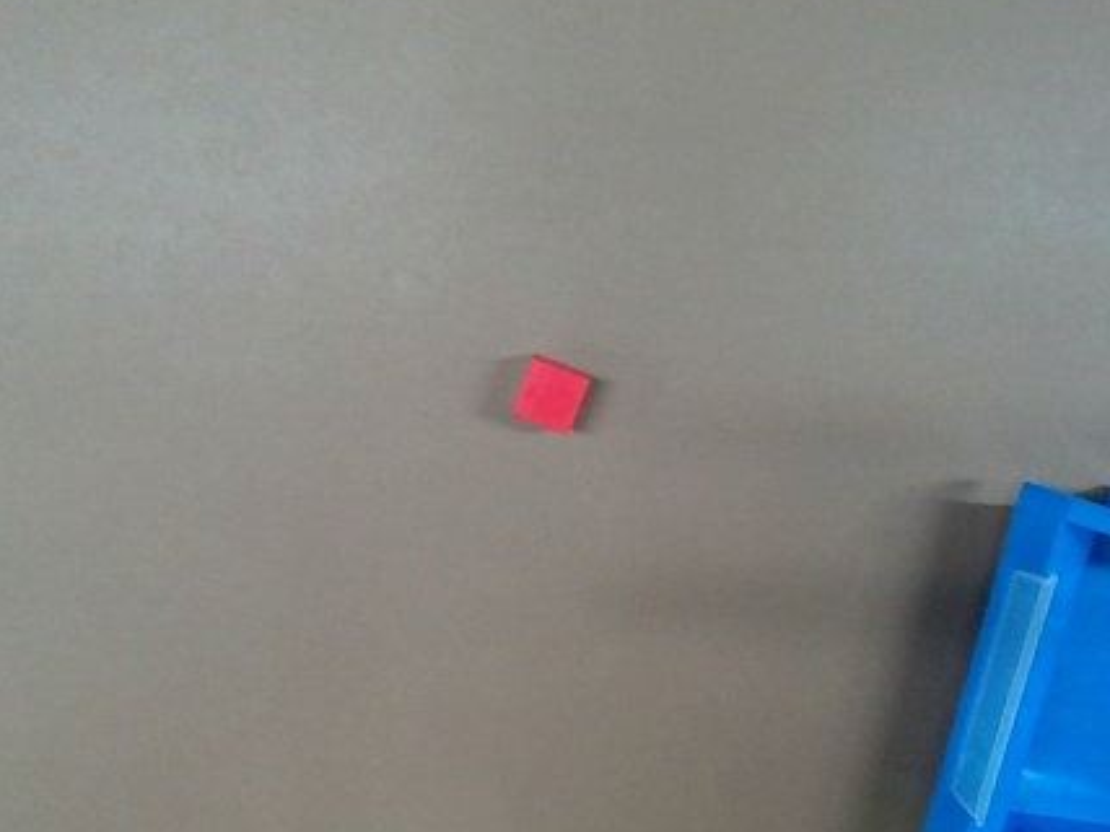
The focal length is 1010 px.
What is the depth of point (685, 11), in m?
0.55
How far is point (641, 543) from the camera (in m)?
0.63
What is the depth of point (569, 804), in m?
0.68
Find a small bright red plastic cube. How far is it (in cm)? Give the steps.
Pixel: (551, 397)
Endpoints: (521, 383), (581, 407)
Size in the image = sqrt((581 - 521)**2 + (407 - 383)**2) = 65 px
Actual size ~ 3.8 cm
Distance from the camera = focal length * actual size / size in the image = 1010 * 3.8 / 65 = 59.0 cm
